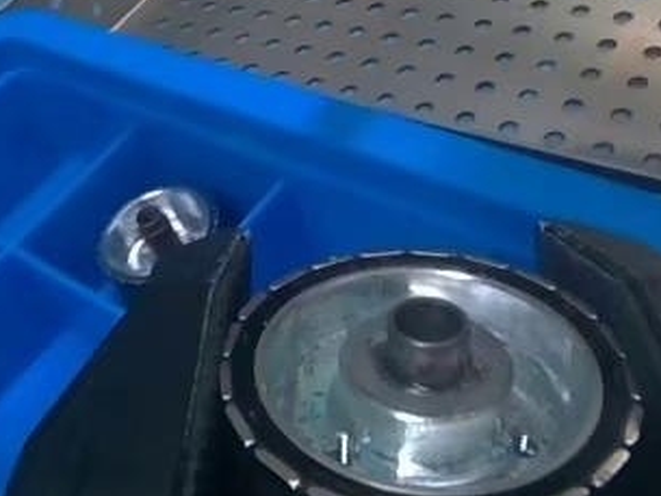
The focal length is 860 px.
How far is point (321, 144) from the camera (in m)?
0.193
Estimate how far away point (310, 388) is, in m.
0.080
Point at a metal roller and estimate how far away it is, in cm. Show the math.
Position in the image: (434, 414)
Endpoints: (235, 474), (614, 474)
Size in pixels = 614 − 235 = 379 px
Actual size ≈ 3.1 cm
Depth = focal length × actual size / size in pixels = 860 × 3.1 / 379 = 7.0 cm
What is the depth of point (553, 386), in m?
0.078
